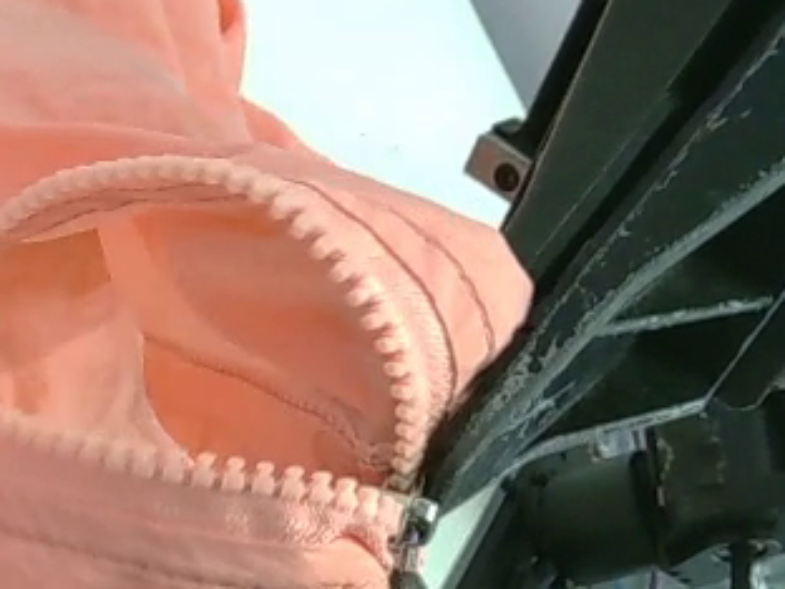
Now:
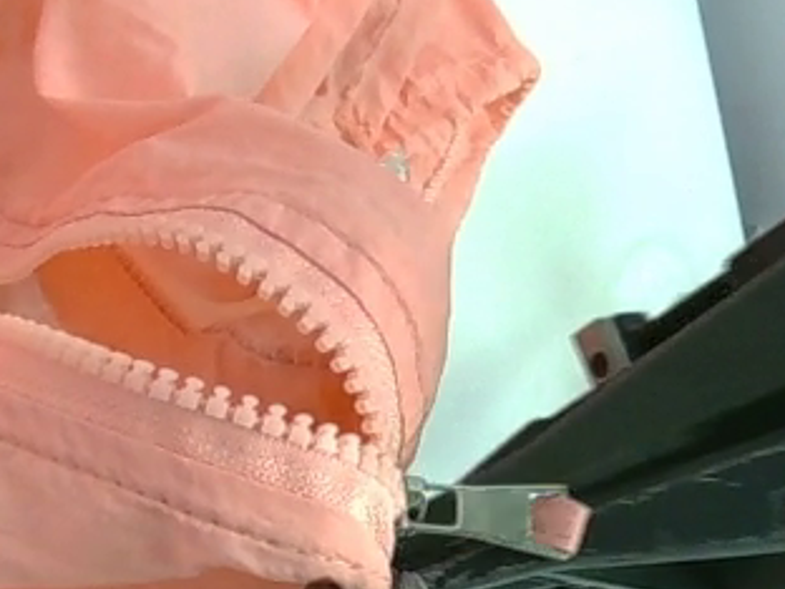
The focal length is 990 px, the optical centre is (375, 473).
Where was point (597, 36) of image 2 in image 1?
[407, 125]
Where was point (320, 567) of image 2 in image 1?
moved
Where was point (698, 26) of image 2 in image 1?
[514, 95]
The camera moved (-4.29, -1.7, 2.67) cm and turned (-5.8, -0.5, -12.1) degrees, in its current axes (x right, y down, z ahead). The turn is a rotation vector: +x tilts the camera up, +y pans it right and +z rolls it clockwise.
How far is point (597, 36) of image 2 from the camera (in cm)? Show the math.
Match in image 1: (407, 125)
Lens distortion: small
With the camera's turn undone = (407, 125) rotated by (5.8, 0.5, 12.1) degrees = (503, 25)
Parallax in x = 503 - 597 = -94 px
Pixels from centre = 503 - 375 = 128 px
Depth = (focal length * move right - pixels from centre * move ahead) / parallax = (990 * (-4.29) - 128 * 2.67) / (-94) = (-4247.1 - 341.76) / (-94) = -4588.86 / (-94) = 48.8 cm
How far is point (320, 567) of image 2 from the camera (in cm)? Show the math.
Match in image 1: it moved, so can't triangulate
Estimated depth: about 12.8 cm
